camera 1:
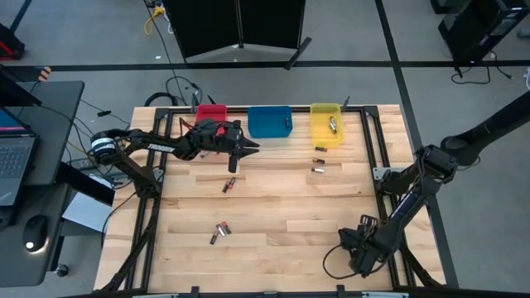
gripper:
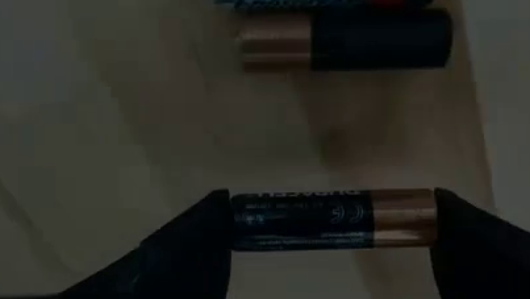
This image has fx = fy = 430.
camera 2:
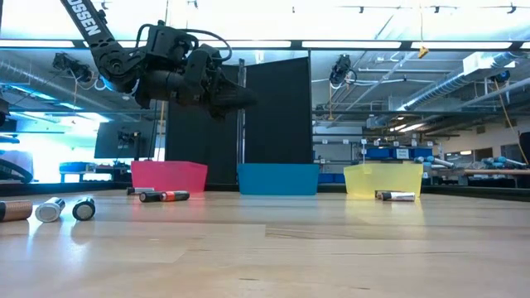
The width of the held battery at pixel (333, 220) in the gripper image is 0.012 m.
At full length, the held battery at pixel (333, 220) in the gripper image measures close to 0.044 m.
